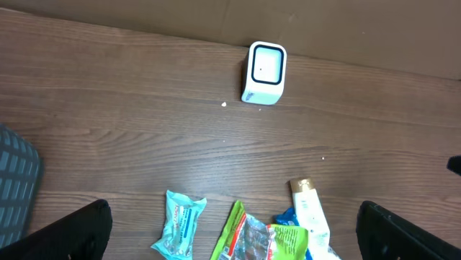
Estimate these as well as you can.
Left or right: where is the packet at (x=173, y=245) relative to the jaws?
left
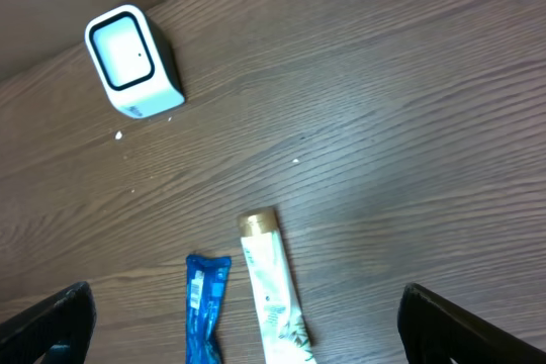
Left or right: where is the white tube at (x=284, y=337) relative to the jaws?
right
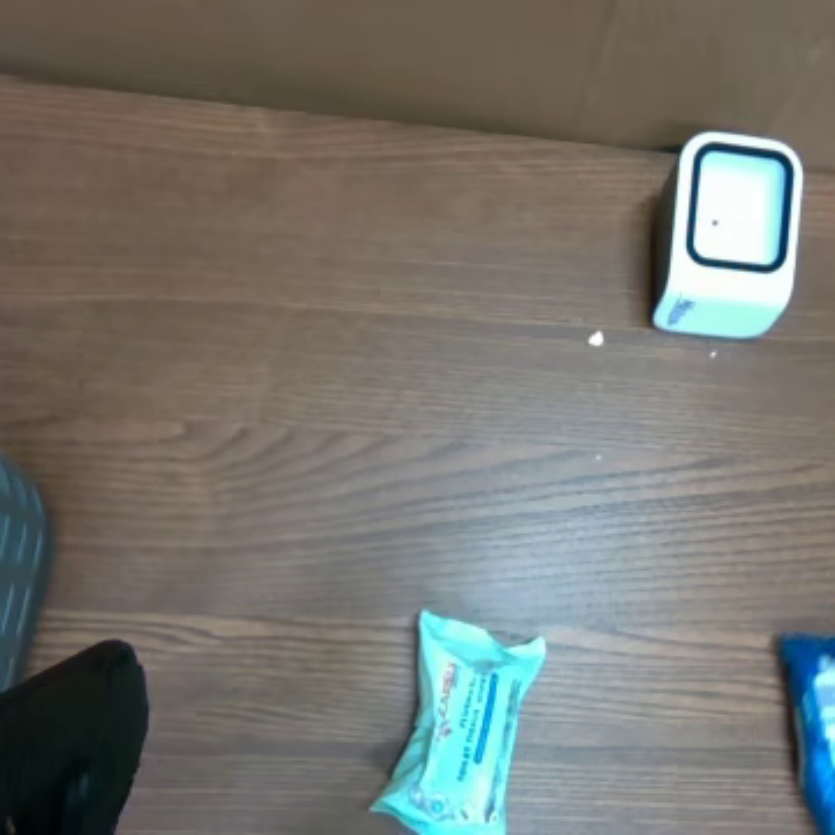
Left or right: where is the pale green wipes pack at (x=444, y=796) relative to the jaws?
left
